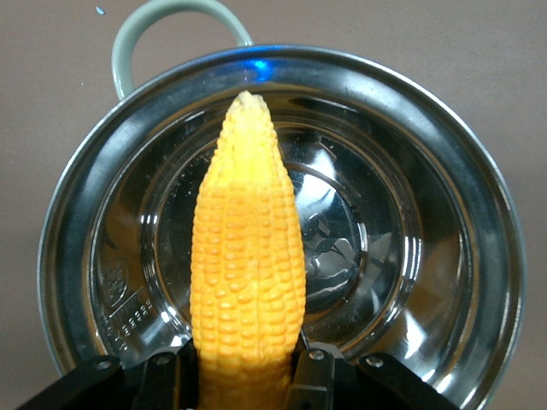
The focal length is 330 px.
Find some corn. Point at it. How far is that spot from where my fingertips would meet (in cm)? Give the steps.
Where the fingertips would meet: pixel (253, 326), depth ≈ 16.4 cm
Corn: pixel (248, 288), depth ≈ 11.5 cm
Ahead = object depth − fingertip depth = 11.5 − 16.4 = -4.9 cm
Right of the fingertips ≈ 0.1 cm
Down from the fingertips ≈ -3.1 cm
Total distance = √(ahead² + right² + down²) = √((-4.9)² + 0.1² + (-3.1)²) = 5.8 cm
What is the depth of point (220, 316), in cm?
11.5
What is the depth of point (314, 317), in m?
0.245
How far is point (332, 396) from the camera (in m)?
0.089
